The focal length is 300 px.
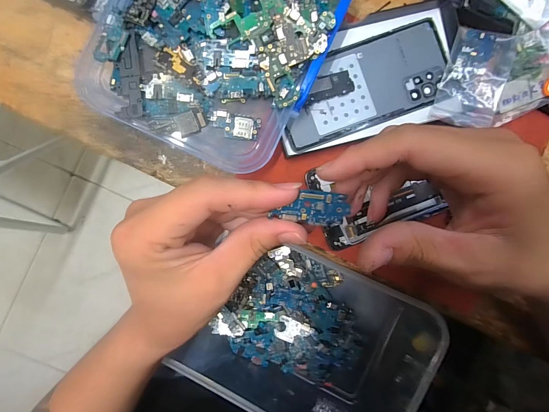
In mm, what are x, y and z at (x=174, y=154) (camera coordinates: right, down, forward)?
(-91, -47, 264)

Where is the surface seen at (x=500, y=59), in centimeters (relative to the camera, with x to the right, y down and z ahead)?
(19.1, -12.5, 25.4)

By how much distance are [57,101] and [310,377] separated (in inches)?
15.16

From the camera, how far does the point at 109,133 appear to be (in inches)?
10.14

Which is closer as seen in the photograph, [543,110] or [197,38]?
[197,38]

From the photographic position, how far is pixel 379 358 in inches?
13.91

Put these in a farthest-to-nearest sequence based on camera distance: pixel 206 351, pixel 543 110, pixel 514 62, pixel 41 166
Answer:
pixel 41 166, pixel 206 351, pixel 543 110, pixel 514 62

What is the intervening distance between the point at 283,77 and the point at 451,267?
18.0cm

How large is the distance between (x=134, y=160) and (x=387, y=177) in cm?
21.2

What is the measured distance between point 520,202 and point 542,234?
2.2 cm

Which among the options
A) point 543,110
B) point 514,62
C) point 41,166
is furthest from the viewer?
point 41,166

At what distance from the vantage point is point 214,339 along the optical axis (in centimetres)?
39.3

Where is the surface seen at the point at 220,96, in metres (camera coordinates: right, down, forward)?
(-0.045, -0.089, 0.238)

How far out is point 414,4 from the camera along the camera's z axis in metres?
0.269

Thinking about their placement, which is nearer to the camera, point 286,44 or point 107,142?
point 286,44

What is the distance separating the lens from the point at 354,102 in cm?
26.7

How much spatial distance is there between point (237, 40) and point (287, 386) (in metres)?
0.364

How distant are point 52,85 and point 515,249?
0.348 metres

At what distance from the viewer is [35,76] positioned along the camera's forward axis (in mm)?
249

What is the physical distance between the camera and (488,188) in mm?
140

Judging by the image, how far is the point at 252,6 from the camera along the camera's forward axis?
23.1 centimetres

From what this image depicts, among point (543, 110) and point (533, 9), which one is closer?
point (533, 9)

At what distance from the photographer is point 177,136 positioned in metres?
0.235
